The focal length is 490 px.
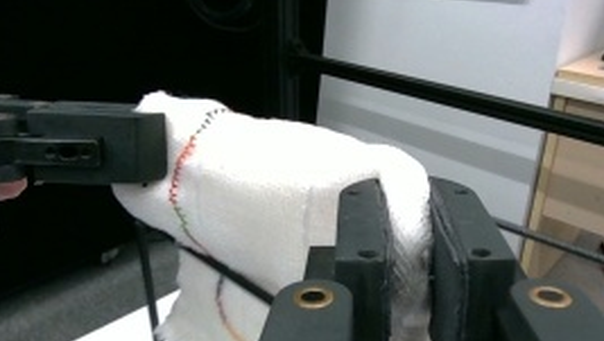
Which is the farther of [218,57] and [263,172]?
[218,57]

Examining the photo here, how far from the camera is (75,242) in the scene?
1601 millimetres

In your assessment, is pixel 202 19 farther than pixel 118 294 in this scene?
No

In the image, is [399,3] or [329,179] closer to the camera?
[329,179]

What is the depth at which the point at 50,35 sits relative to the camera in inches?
48.36

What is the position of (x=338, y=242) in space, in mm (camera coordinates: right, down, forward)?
(6, 12, 81)

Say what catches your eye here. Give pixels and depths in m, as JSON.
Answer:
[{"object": "towel", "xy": [268, 215], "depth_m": 0.144}]

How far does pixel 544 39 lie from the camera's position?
46.05 inches

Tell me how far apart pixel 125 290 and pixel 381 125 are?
98.0cm

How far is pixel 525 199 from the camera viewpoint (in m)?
1.33

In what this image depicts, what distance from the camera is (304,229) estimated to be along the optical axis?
132 mm

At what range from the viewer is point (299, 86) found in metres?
1.51

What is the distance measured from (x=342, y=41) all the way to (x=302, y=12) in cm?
25.3

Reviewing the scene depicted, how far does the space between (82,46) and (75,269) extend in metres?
0.80

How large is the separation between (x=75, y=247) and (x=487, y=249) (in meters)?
1.71

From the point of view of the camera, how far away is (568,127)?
89.1 centimetres

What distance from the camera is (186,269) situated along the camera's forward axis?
189 mm

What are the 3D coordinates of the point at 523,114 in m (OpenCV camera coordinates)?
(0.451, -0.116, 0.956)
